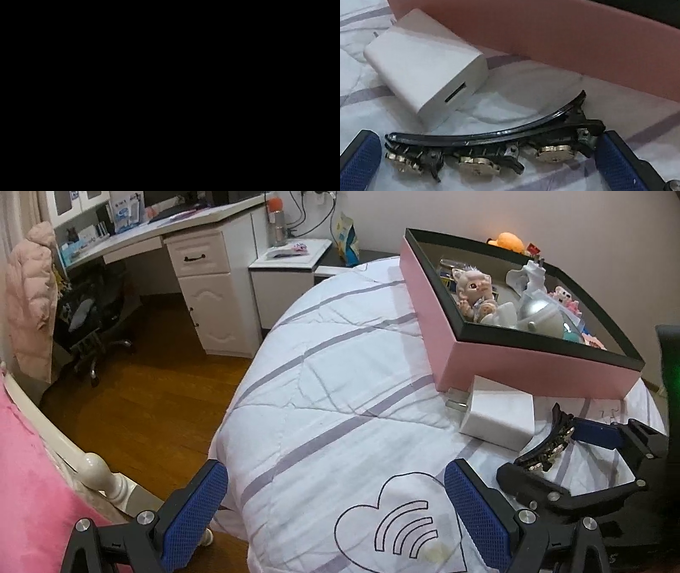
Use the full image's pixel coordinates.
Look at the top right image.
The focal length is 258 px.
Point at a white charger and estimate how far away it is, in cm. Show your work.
Location: (427, 65)
Endpoints: (394, 94), (458, 36)
Size in pixels = √((458 − 394)² + (94 − 36)²) = 86 px
True size ≈ 3.8 cm
Distance = focal length × true size / size in pixels = 258 × 3.8 / 86 = 11.4 cm
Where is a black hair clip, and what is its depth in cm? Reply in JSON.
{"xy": [491, 146], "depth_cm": 9.8}
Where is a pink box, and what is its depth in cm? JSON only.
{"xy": [574, 21], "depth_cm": 10.0}
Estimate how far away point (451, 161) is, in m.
0.101
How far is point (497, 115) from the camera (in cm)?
11.3
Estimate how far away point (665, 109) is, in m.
0.107
